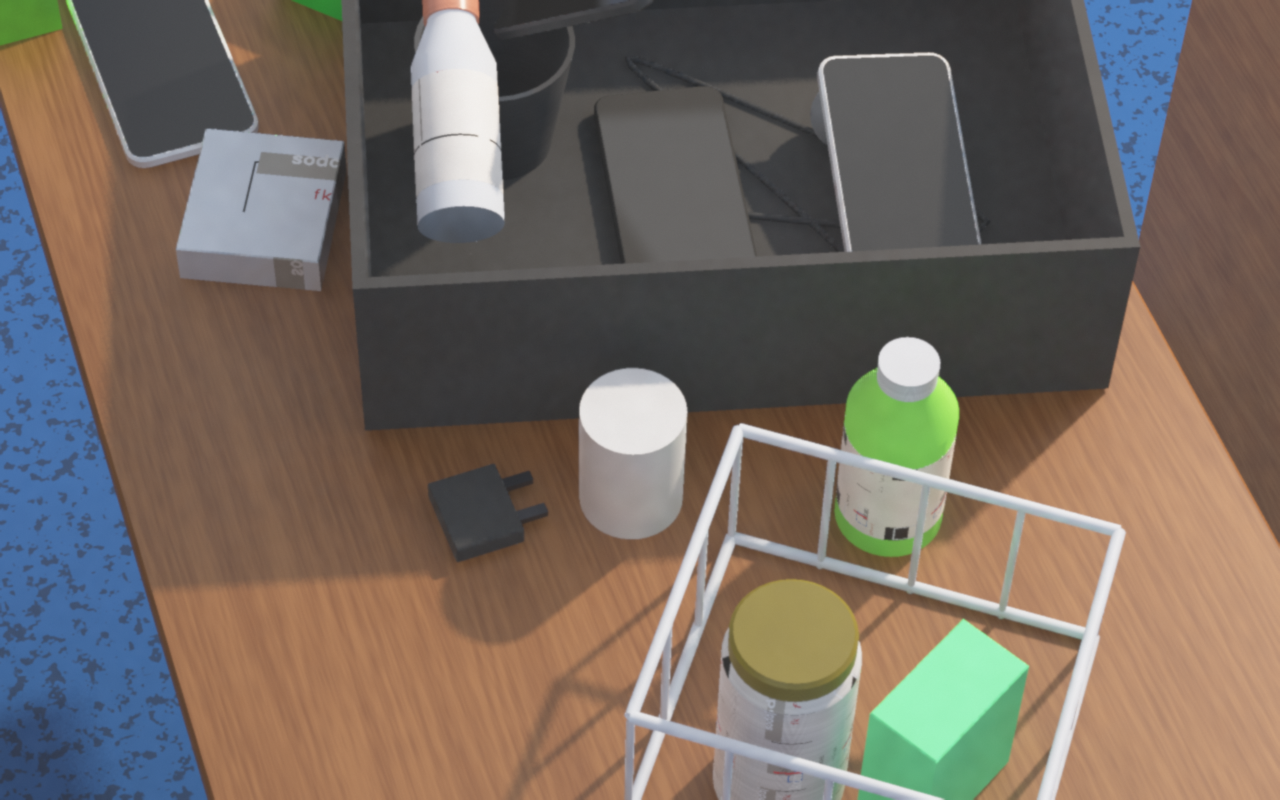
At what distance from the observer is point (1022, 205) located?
1.799 m

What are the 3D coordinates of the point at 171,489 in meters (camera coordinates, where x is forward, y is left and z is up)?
(1.679, 0.245, -0.047)

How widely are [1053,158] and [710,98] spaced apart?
197 millimetres

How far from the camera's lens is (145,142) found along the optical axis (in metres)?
1.812

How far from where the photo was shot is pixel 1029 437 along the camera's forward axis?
5.607ft

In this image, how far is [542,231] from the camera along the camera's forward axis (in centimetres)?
178.2

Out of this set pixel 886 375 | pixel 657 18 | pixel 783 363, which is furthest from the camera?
pixel 657 18

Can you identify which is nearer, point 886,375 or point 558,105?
point 886,375

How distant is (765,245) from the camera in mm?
1779

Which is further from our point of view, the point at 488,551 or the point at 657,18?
the point at 657,18

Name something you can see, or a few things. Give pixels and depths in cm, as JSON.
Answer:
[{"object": "plug", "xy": [481, 511], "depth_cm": 165.8}, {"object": "jar", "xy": [788, 688], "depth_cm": 145.3}]

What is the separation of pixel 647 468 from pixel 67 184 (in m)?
0.406

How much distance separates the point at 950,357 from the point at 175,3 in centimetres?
51.8

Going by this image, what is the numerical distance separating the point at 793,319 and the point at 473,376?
16.9 cm

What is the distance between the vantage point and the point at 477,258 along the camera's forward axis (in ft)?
5.805

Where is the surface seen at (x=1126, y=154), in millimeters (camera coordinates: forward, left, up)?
(2808, -426, 215)

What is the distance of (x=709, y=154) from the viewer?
70.94 inches

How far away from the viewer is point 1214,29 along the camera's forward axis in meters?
2.368
